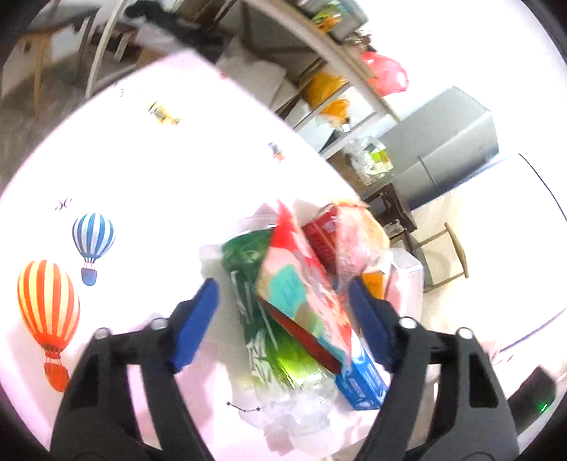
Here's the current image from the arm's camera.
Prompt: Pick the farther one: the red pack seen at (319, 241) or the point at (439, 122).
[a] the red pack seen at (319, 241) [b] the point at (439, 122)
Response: b

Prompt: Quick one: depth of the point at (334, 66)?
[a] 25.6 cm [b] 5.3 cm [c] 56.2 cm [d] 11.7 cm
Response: c

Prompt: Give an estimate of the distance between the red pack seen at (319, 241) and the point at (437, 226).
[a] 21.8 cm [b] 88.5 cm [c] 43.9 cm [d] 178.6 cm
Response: d

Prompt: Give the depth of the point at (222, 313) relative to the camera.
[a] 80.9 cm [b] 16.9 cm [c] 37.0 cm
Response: b

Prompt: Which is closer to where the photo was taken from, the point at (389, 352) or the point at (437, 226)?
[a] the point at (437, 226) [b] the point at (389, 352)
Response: b

